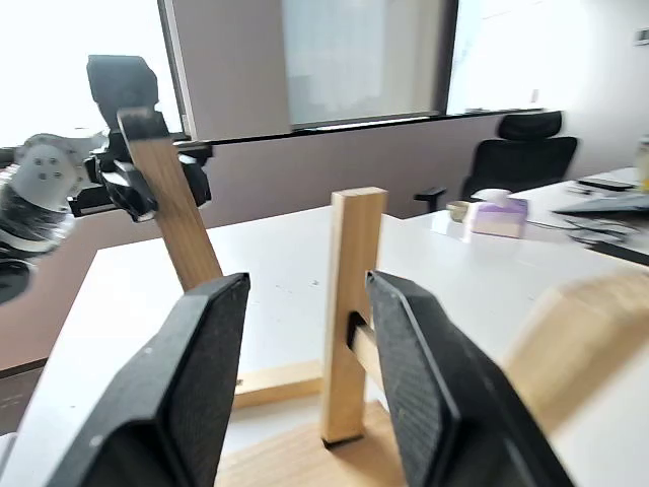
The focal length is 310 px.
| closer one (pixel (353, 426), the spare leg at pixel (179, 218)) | The spare leg at pixel (179, 218). |
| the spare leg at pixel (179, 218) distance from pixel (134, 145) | 5.8 cm. |
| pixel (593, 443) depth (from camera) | 26.4 cm. |
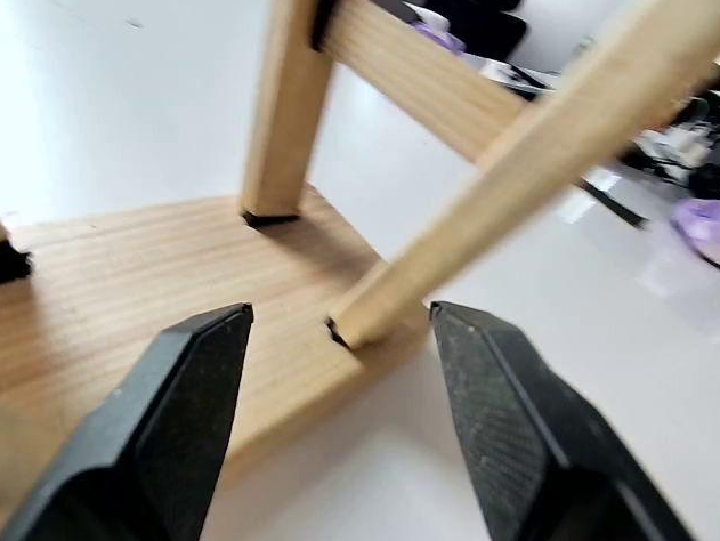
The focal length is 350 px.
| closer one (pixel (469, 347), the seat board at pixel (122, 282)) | Pixel (469, 347). |
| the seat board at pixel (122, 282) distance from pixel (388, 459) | 13.9 cm. |
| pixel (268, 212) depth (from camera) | 20.2 cm. |
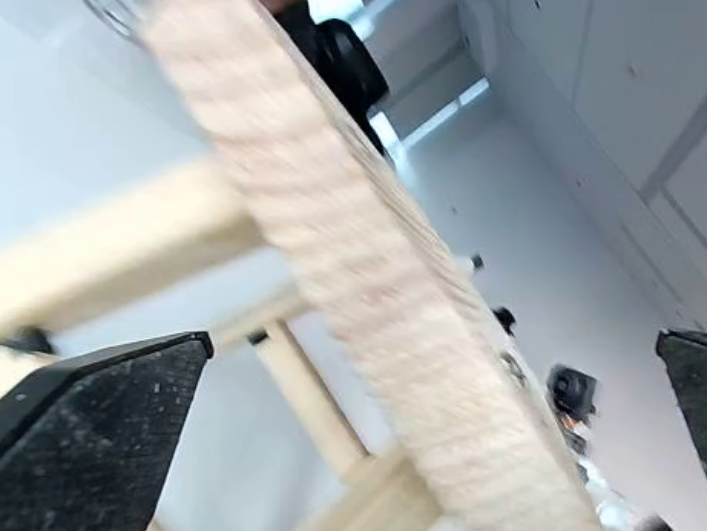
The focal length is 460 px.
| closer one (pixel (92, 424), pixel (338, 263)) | Pixel (92, 424). |
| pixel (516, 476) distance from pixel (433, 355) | 2.8 cm. |
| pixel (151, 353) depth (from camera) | 8.4 cm. |
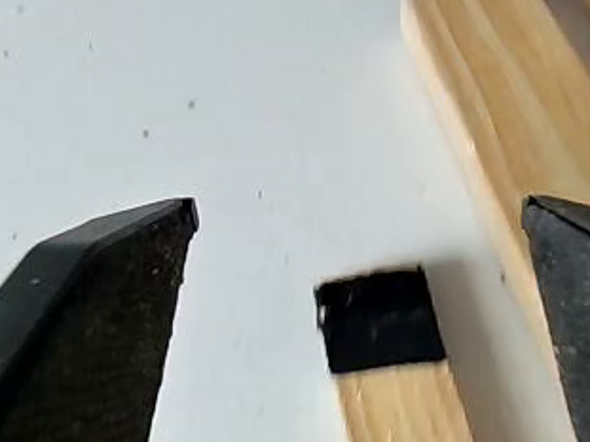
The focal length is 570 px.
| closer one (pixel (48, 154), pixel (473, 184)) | Pixel (473, 184). |
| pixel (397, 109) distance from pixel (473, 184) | 3.5 cm. |
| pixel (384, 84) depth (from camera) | 17.2 cm. |
